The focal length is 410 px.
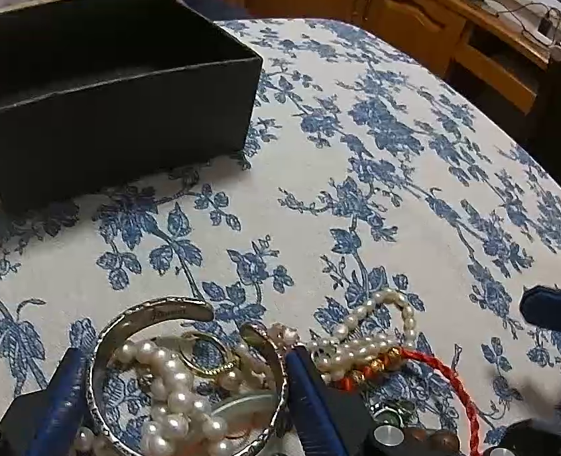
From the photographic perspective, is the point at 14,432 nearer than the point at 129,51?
Yes

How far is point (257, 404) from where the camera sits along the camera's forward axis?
0.12 meters

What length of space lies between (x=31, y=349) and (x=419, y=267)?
0.18 meters

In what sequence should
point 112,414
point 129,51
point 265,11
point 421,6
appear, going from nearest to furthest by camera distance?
1. point 112,414
2. point 129,51
3. point 421,6
4. point 265,11

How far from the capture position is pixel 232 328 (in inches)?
5.94

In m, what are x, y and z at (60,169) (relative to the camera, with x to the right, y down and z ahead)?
(-0.091, -0.026, 0.155)

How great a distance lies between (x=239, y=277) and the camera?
16.8 centimetres

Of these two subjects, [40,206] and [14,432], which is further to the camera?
[40,206]

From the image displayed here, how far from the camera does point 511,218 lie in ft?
0.85

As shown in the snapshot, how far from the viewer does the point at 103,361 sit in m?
0.12

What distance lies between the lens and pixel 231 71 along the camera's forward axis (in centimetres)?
17.9

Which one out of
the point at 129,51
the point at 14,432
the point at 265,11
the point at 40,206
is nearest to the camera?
the point at 14,432

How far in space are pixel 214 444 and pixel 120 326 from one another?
48mm

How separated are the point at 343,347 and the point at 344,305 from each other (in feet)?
0.09

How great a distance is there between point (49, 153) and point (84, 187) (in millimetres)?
29

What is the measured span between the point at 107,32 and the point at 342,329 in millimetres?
233

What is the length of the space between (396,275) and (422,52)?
131.3 cm

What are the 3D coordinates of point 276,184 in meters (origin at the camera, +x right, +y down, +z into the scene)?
(-0.002, -0.022, 0.213)

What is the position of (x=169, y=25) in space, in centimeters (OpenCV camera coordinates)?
(-6.4, -13.0, 23.3)

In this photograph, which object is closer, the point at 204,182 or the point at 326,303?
the point at 326,303

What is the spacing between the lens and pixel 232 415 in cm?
11.4

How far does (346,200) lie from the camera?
8.62 inches

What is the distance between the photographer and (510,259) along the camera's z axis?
22.7 centimetres
